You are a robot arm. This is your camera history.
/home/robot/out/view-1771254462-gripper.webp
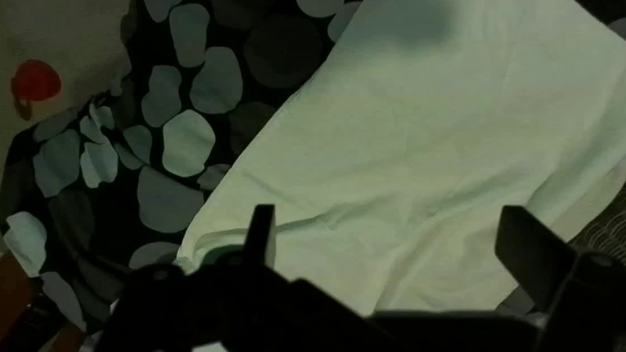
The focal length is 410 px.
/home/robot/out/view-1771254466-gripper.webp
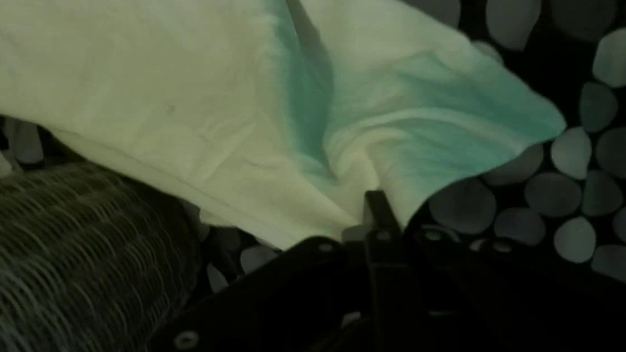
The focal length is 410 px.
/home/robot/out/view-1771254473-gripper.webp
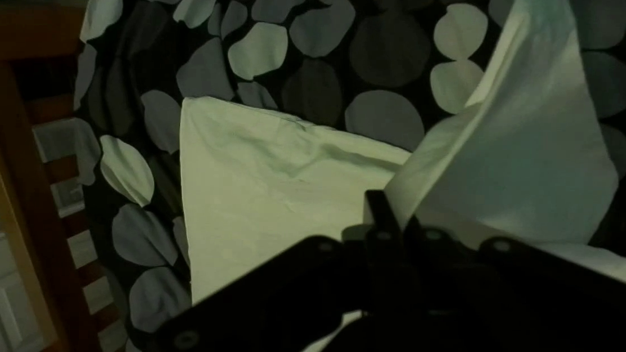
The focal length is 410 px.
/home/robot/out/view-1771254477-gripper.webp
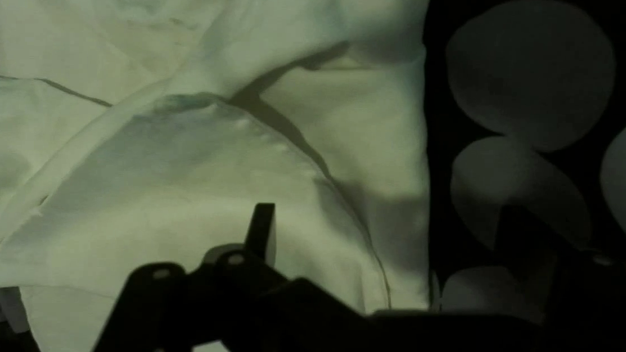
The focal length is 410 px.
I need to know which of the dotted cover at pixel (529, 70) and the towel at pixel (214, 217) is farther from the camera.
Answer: The towel.
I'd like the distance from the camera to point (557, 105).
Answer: 142 mm.
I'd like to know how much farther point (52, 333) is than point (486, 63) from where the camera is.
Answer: 191 mm.
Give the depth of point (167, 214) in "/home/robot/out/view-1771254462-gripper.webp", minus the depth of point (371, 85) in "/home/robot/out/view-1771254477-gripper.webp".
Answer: 342 mm.
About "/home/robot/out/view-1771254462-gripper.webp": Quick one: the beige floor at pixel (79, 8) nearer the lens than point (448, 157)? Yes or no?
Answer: No.
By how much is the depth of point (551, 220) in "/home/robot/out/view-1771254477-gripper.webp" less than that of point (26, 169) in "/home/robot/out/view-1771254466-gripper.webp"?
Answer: 340 mm.
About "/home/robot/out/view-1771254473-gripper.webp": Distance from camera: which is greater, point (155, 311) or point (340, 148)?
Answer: Point (155, 311).
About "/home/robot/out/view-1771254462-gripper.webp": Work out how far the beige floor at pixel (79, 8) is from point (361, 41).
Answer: 1043 mm.
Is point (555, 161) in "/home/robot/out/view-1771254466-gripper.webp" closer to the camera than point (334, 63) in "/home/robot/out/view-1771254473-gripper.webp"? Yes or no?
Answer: Yes.
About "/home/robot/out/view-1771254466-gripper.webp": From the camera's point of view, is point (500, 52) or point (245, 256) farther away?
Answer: Point (245, 256).
